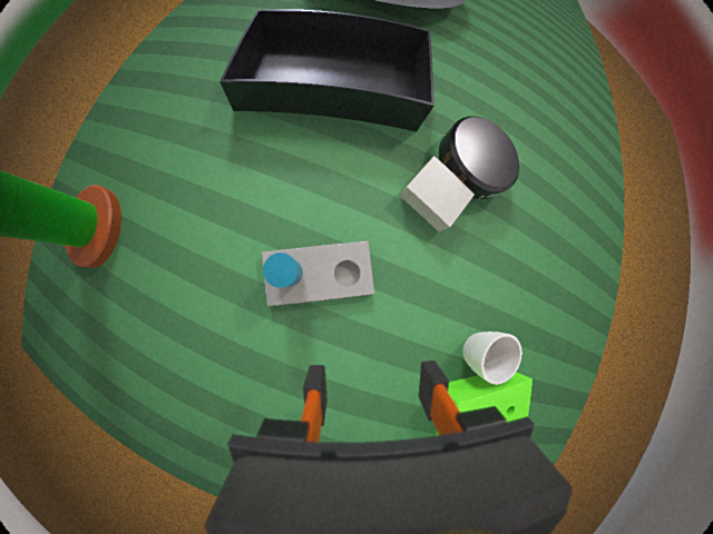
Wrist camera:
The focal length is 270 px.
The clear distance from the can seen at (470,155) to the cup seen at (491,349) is 5 inches.
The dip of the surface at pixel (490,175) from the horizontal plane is 0 degrees.
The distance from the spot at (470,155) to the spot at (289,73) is 8 inches.
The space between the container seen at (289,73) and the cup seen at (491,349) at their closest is 8 inches.
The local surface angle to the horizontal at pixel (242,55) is 89 degrees.
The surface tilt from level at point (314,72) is 0 degrees.
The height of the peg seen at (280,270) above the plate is 2 inches.
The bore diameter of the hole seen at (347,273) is 1 inch.
